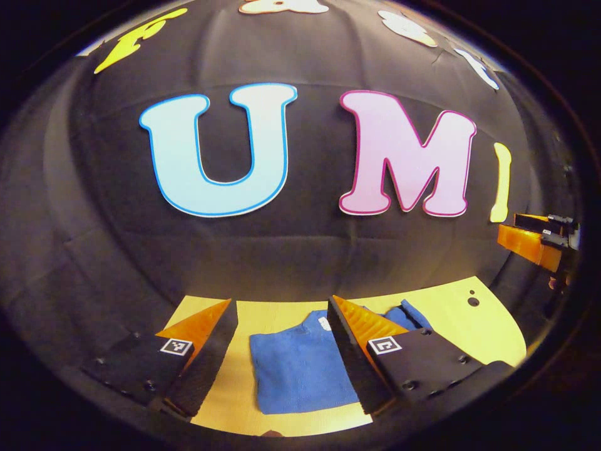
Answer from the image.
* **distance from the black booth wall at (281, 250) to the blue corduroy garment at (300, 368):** 34 cm
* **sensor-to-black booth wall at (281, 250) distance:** 48 cm
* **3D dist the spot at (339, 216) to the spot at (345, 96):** 29 cm
